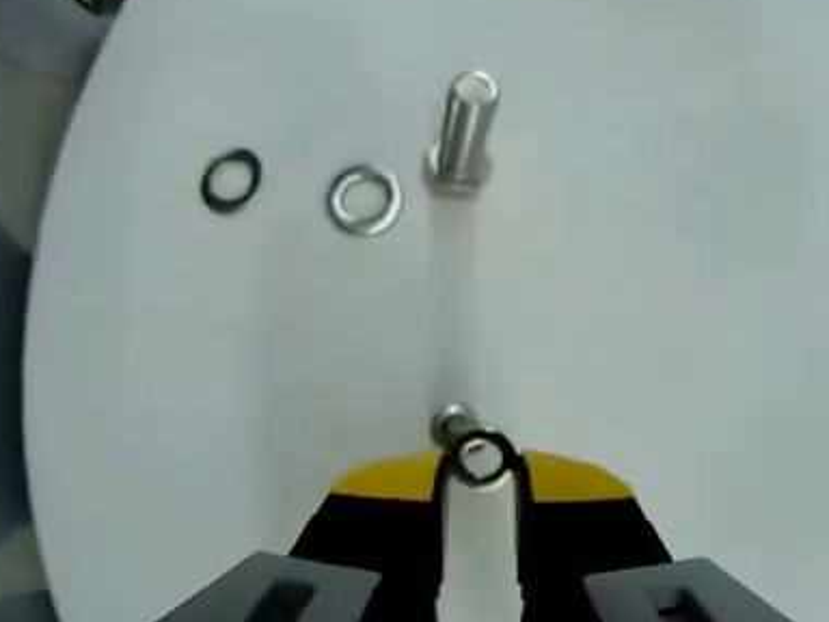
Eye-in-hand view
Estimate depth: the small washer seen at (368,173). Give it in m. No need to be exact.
0.21
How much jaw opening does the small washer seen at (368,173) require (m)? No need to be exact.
0.03
